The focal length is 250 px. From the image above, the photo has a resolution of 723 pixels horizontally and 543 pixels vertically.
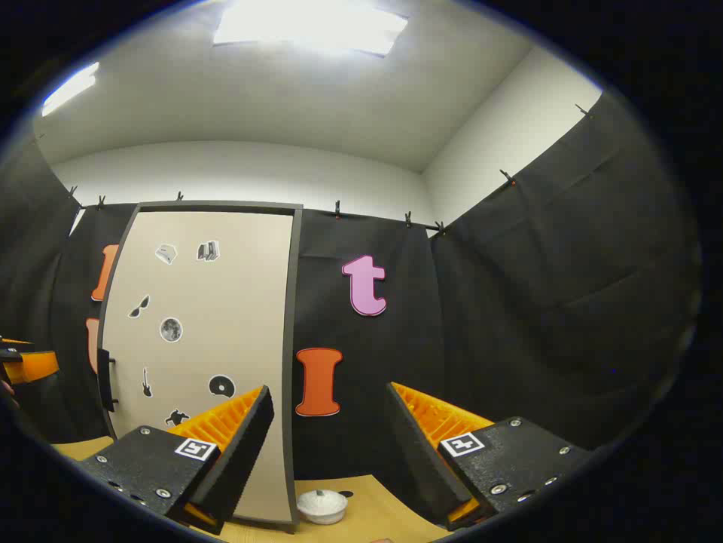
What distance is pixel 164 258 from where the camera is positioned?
346 mm

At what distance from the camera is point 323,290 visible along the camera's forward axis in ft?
2.966

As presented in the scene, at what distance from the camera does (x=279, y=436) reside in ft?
0.960

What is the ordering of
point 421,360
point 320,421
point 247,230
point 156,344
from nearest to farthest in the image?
point 156,344
point 247,230
point 320,421
point 421,360

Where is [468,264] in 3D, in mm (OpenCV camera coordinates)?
(482, -38, 1005)

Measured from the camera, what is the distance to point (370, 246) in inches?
41.95

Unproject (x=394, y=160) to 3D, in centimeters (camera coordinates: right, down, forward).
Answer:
(32.9, -112.9, 196.3)

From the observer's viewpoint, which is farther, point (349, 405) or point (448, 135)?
point (448, 135)

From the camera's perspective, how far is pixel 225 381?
0.998 feet

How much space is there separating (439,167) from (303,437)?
7.264ft

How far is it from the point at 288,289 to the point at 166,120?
1977mm

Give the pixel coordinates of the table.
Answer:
(376, 513)

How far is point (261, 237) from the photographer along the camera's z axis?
1.404 feet

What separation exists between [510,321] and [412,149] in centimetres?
174.6

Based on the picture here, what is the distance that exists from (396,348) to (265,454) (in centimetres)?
69.4

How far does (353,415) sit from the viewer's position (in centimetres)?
73.8

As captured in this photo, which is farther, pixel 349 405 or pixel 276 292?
pixel 349 405

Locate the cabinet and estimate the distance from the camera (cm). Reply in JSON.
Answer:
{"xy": [203, 339], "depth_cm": 32.0}

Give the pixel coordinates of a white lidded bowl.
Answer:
(323, 505)

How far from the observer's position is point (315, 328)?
836mm
